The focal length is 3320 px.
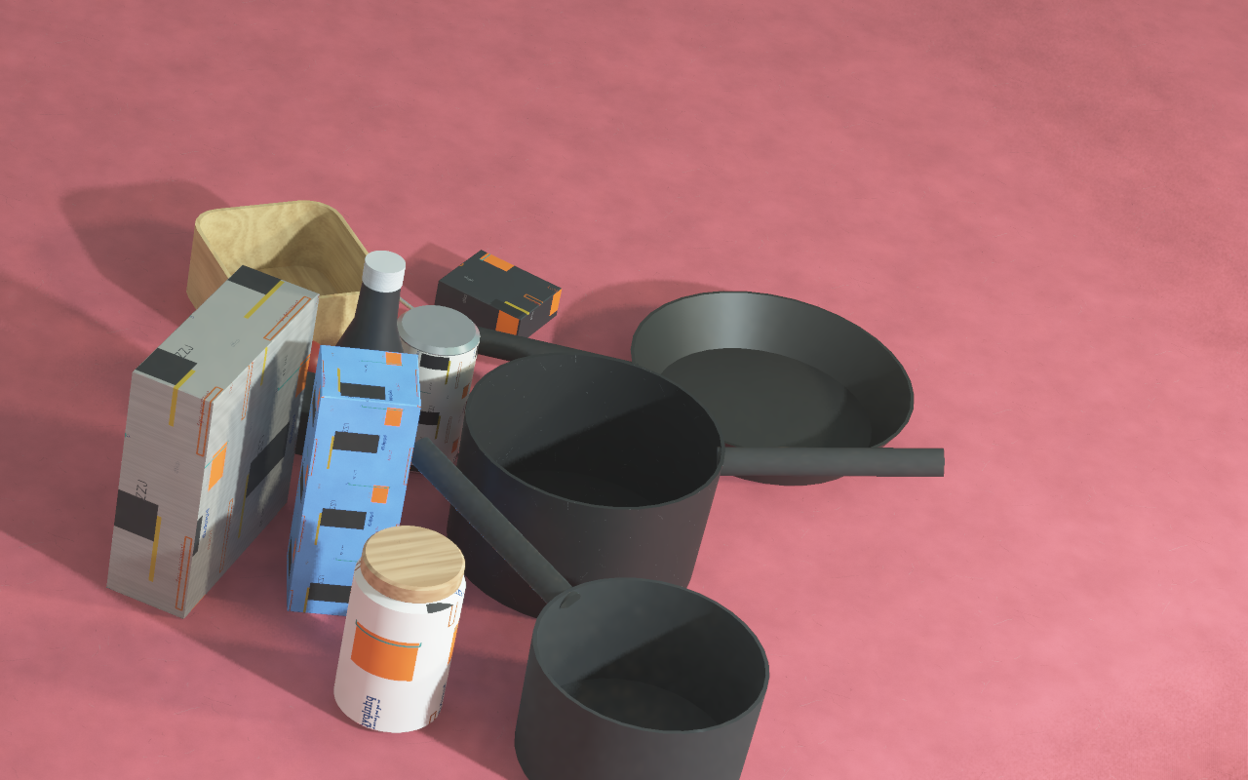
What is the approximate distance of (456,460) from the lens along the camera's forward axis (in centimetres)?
264.7

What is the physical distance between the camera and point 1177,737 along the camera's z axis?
252.4 cm

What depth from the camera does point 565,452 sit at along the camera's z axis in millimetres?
2644

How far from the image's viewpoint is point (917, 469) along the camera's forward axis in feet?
8.264

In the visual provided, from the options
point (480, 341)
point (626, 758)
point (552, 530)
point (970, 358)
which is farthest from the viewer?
point (970, 358)

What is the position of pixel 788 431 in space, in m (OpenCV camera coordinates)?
(0.136, 0.034, 2.758)

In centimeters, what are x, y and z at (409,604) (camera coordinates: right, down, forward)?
(-14.8, 14.8, 229.5)

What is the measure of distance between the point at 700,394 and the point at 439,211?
1.073 ft

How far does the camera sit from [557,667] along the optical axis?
7.935 feet

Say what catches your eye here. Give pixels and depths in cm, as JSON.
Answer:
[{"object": "box", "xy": [211, 440], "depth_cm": 233.8}]

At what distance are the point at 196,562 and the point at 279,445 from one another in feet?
0.425

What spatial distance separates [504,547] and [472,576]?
0.124 m

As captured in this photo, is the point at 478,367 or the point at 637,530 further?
the point at 478,367

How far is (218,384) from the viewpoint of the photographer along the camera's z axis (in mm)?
2333

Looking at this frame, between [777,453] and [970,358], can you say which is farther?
[970,358]

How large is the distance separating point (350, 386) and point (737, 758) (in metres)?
0.379

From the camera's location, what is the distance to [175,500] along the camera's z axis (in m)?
2.371

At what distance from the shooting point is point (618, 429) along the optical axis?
2.627 metres
